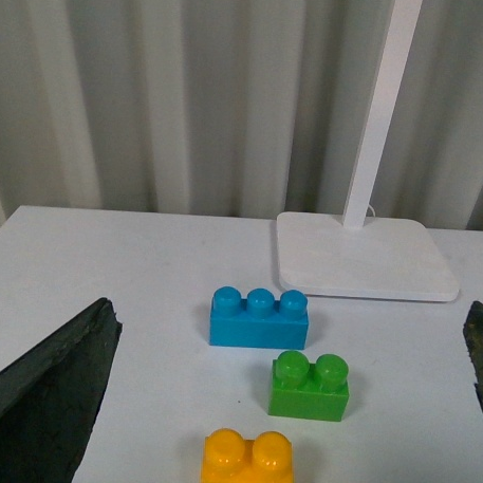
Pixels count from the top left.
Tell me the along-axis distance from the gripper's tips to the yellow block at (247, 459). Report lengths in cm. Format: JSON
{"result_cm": 9.3}
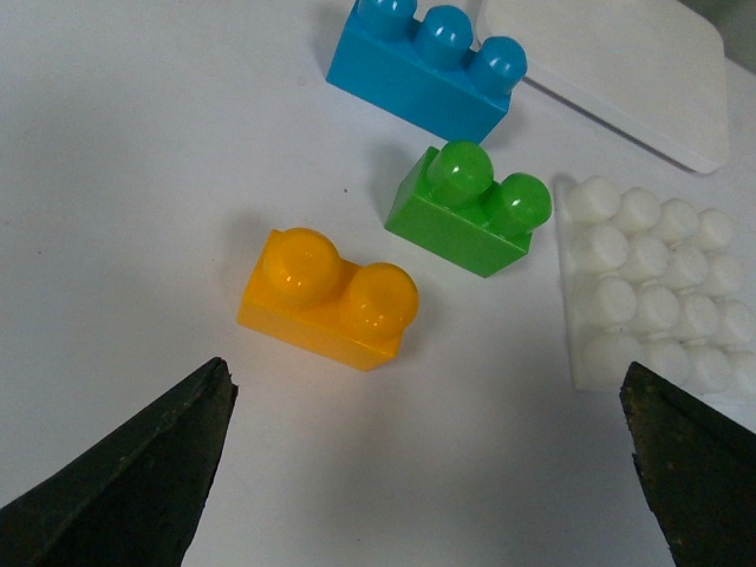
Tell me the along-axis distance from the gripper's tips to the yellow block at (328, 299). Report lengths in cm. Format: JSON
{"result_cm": 7.1}
